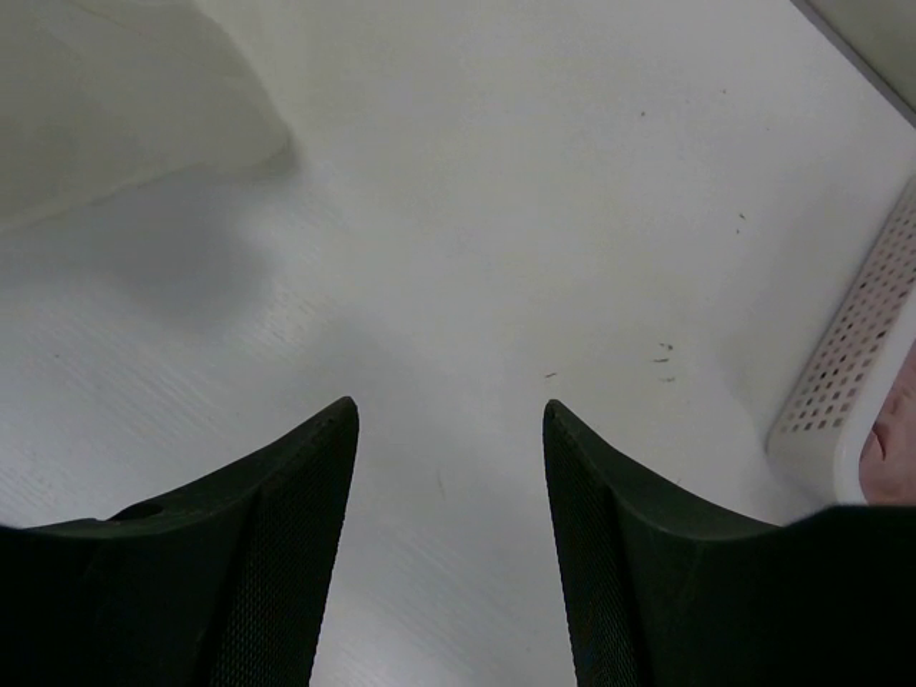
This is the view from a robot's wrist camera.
Operator: If the goal is to get the pink garment at pixel (889, 454) nearer the photo's vertical midline, should I tap its left or right side?
Robot: Right
Operator: If this photo were rotated a quarter turn anticlockwise, which part would the pink garment at pixel (889, 454) end up in, top or bottom?
Robot: Top
